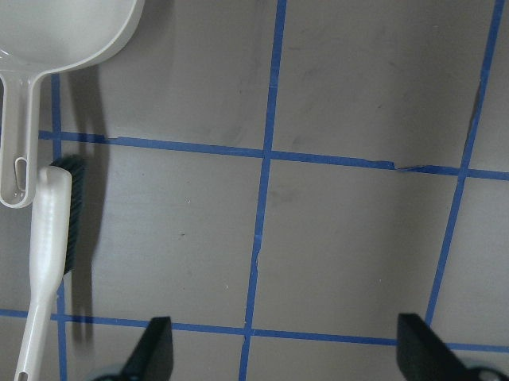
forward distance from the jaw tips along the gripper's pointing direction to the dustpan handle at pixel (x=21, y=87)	19.9 centimeters.
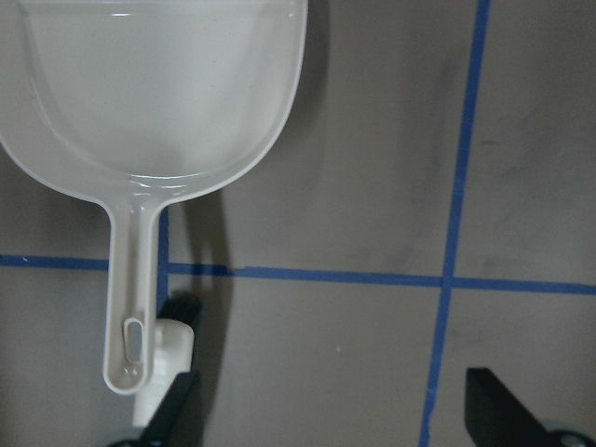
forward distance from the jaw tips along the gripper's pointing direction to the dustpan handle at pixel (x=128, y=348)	13.0 centimeters.
